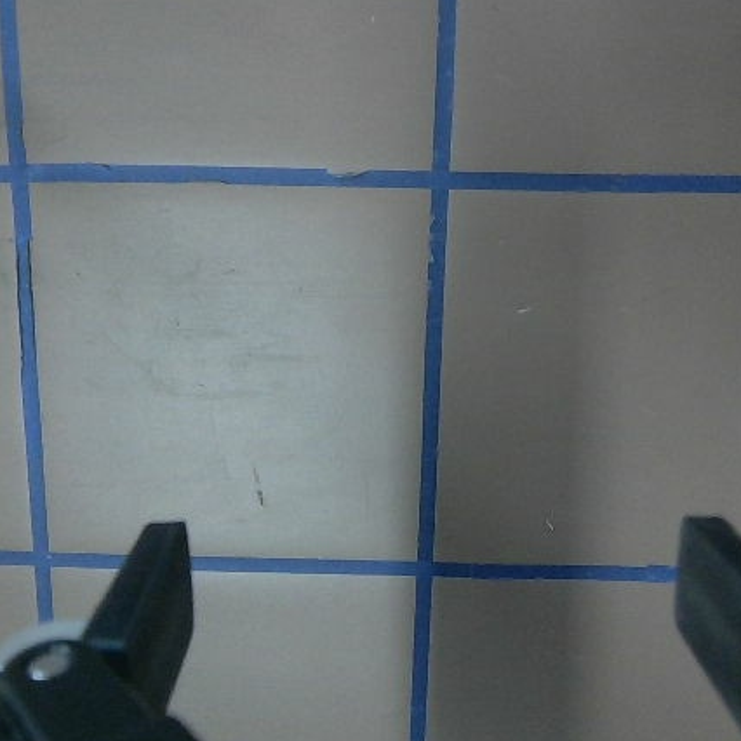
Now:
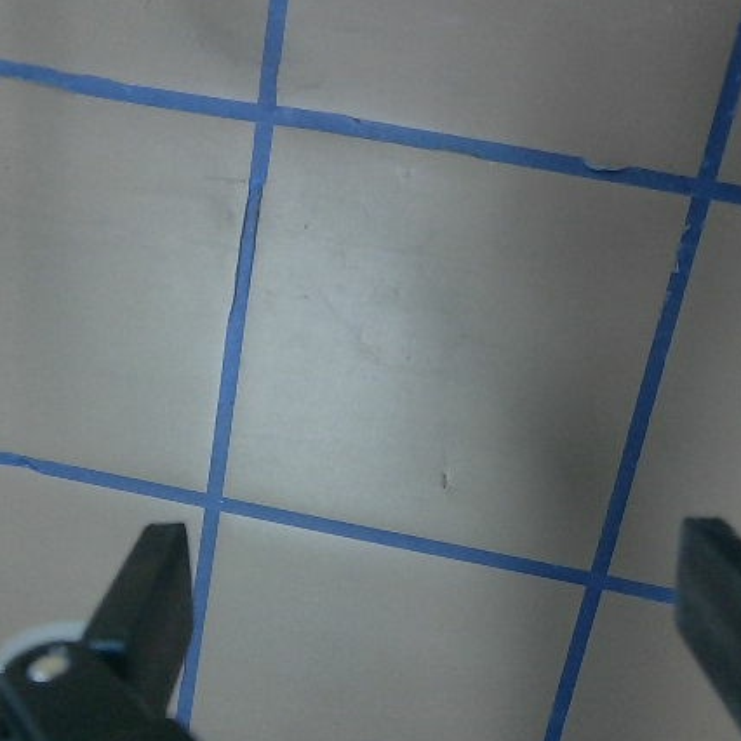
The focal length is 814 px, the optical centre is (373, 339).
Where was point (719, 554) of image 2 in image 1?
on the gripper
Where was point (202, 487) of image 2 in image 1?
[28, 546]
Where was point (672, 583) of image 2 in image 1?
[498, 560]
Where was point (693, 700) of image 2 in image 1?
[541, 669]
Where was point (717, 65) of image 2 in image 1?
[427, 65]
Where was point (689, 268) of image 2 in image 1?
[444, 256]
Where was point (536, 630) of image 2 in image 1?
[379, 628]
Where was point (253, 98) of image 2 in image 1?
[4, 160]
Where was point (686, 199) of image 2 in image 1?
[426, 192]
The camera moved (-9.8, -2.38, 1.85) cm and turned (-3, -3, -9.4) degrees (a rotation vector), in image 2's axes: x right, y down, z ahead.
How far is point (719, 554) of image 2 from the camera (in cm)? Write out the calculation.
In image 1: it moves with the camera, so can't triangulate
Depth by eye ≈ 12.8 cm
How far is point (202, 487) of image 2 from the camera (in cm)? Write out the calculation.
In image 1: (28, 546)
Lens distortion: small
Without the rotation = (28, 546) rotated by (3, 3, 9.4) degrees = (56, 444)
Disparity in x = 56 − 202 = -146 px
Pixels from centre = 56 − 373 = -317 px
Depth = (focal length × move right − pixels from centre × move ahead) / disparity = (814 × (-9.8) − (-317) × 1.85) / (-146) = (-7977.2 − (-586.45)) / (-146) = -7390.75 / (-146) = 50.6 cm
